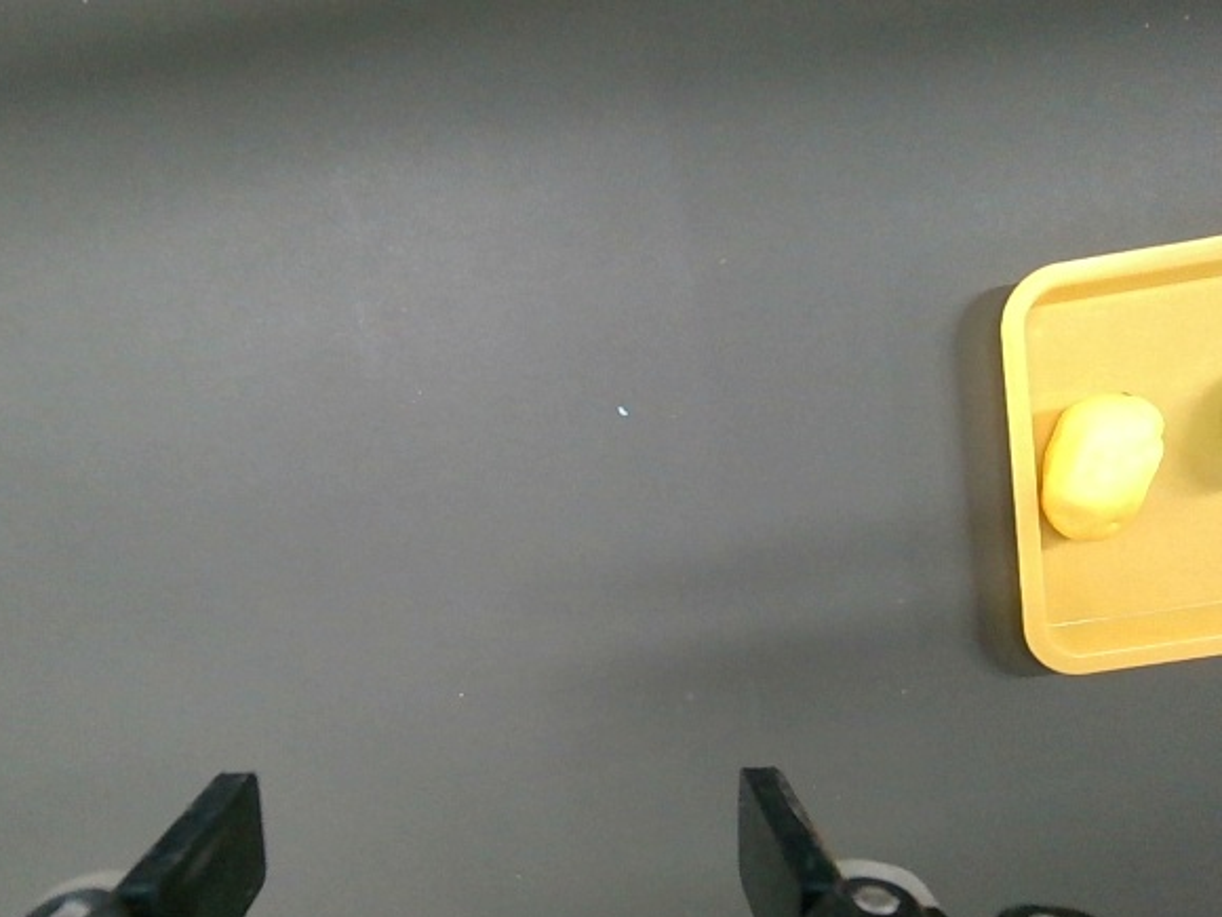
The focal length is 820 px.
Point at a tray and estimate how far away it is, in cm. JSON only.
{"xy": [1117, 637], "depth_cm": 53.9}
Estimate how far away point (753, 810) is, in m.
0.14
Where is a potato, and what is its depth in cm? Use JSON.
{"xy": [1100, 469], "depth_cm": 48.5}
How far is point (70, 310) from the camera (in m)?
0.54
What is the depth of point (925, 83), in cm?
50.0
